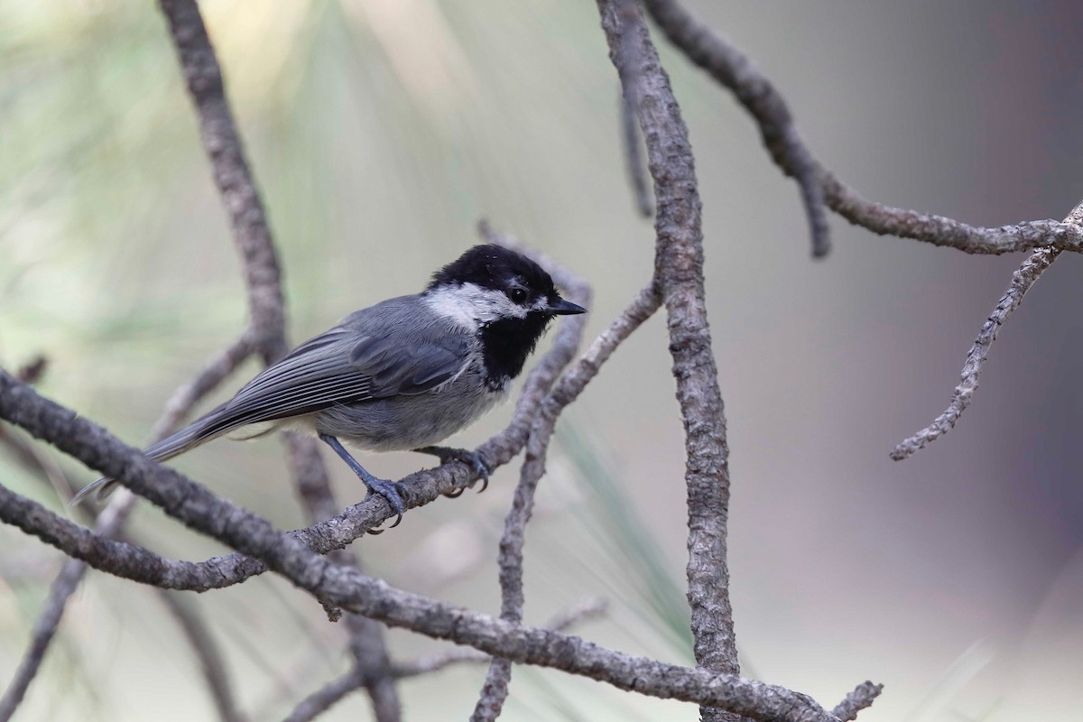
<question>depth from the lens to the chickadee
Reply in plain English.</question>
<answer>Measured from the camera, the chickadee is 33.4 centimeters away.</answer>
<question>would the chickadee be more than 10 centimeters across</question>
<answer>No</answer>
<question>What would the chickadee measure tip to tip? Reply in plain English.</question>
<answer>The length of the chickadee is about 11.8 centimeters.</answer>
